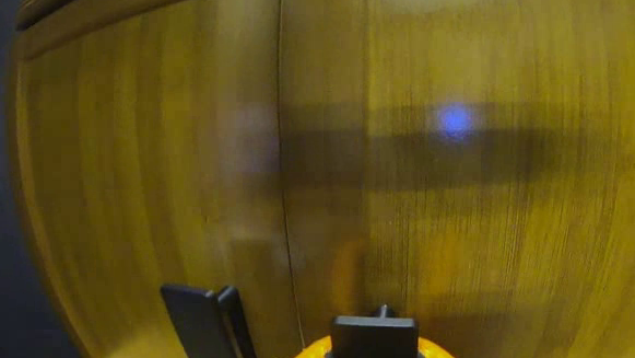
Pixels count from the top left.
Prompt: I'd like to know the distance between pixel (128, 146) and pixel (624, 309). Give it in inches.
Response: 10.7 in

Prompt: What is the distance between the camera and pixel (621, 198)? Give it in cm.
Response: 10.3 cm

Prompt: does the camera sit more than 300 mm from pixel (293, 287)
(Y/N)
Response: N

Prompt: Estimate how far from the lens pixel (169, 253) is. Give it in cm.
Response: 17.5 cm

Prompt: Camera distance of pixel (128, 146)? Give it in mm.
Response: 167 mm

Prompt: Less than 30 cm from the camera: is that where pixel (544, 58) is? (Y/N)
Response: Y

